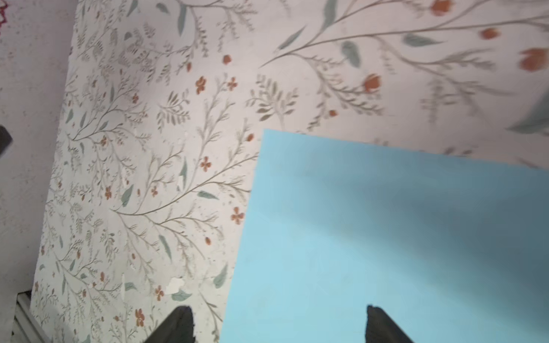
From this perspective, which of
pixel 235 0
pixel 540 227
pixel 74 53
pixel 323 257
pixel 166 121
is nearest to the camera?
pixel 540 227

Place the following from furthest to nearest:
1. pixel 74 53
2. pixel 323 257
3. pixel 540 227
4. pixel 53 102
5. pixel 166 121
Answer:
1. pixel 53 102
2. pixel 74 53
3. pixel 166 121
4. pixel 323 257
5. pixel 540 227

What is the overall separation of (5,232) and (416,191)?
70.2cm

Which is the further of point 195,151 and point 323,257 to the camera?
point 195,151

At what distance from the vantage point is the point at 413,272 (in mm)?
140

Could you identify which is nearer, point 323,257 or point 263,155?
point 323,257

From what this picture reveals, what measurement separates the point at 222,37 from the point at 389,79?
16.9 cm

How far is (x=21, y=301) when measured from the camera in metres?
0.497

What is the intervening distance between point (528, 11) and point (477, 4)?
23 mm

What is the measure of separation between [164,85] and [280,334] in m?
0.273

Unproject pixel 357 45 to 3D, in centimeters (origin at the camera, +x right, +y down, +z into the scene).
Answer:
(5.8, -8.1, 17.4)

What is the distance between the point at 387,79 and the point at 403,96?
0.61 inches

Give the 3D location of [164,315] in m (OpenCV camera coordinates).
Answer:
(-0.114, 0.139, 0.256)

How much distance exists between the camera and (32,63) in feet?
1.637

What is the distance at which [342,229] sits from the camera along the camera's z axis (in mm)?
165

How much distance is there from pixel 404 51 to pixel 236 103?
13.9 cm

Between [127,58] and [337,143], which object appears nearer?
[337,143]

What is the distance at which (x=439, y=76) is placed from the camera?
144mm

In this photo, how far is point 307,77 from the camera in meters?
0.193

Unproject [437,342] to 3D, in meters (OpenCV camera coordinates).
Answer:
(0.088, 0.086, 0.130)

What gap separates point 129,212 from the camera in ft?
1.026

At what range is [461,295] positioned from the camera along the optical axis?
127 millimetres

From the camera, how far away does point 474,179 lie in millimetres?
130
